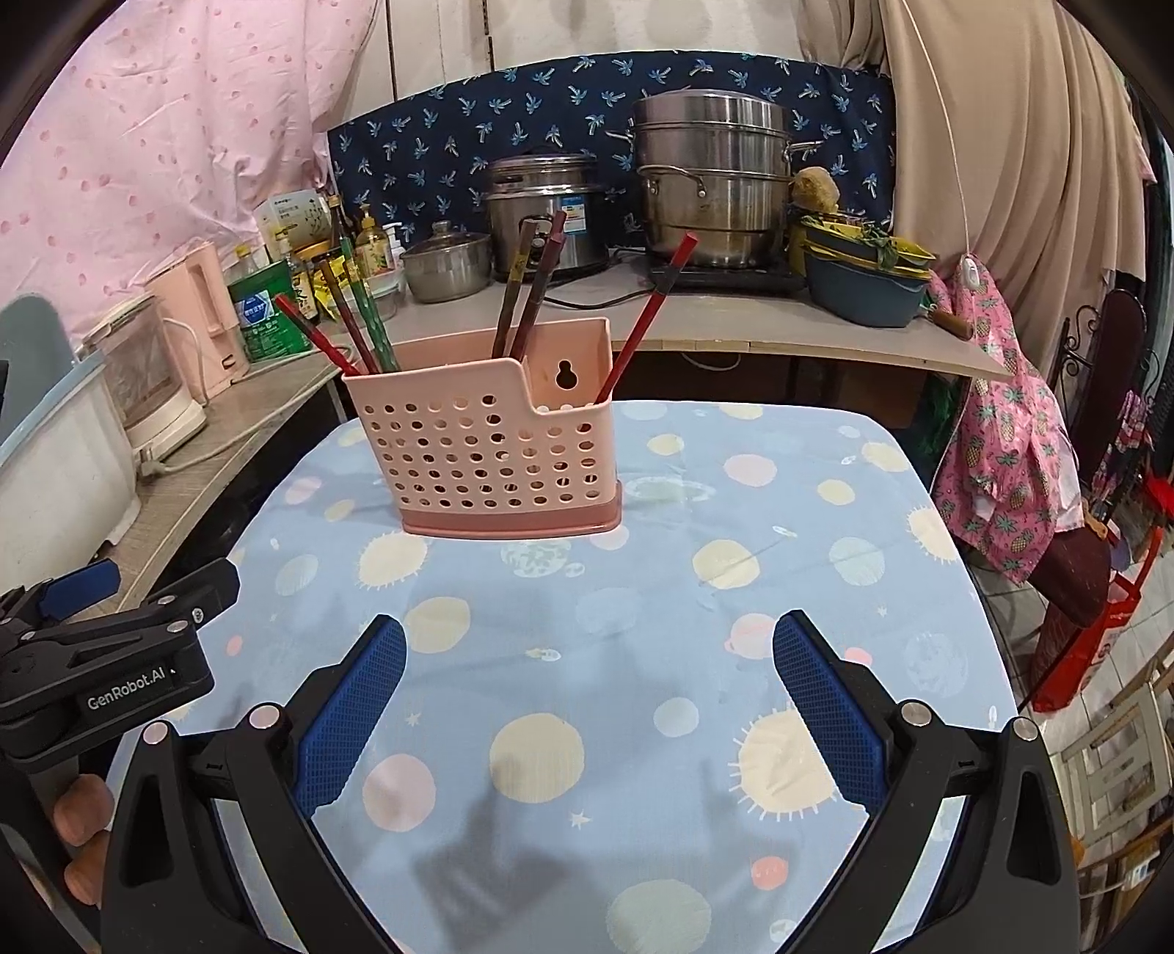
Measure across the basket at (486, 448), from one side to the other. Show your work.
Real size ≈ 15.9 cm
Edges: (474, 331), (493, 539)
Size in pixels = √((493 - 474)² + (539 - 331)²) = 209 px
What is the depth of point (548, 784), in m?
0.203
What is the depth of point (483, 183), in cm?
92.2
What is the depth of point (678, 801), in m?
0.188
